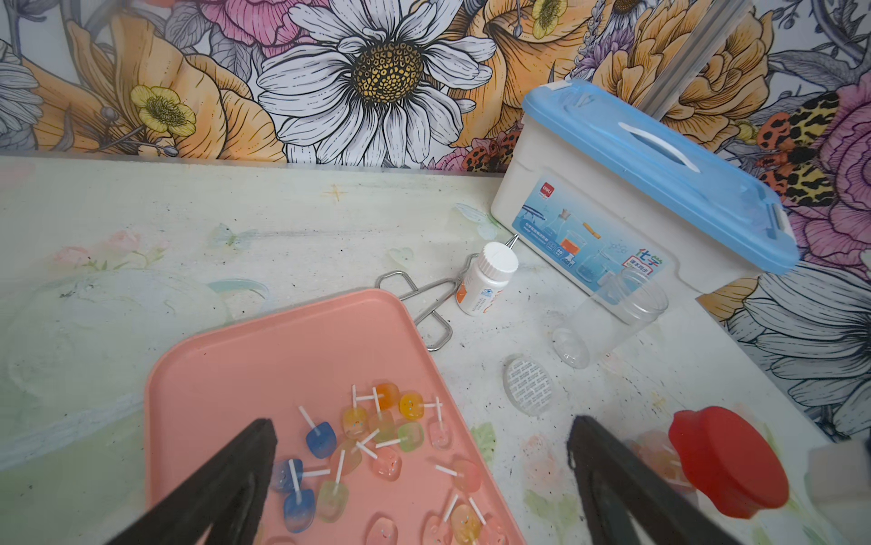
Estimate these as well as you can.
Q1. Would pushing the small white bottle at <491, 271> away from the red lid send it rightward in this image?
A1. no

Q2. Which side of the image has the blue-lidded box at <615, 195> in it, left or right?
A2. right

Q3. In standard pixel coordinates, does the small white bottle at <491, 271> have a larger x-coordinate than the red lid?
A3. no

Q4. Sweeping your gaze down the frame from its upper edge, which would you notice first, the small white bottle at <491, 271> or the red lid?
A4. the small white bottle

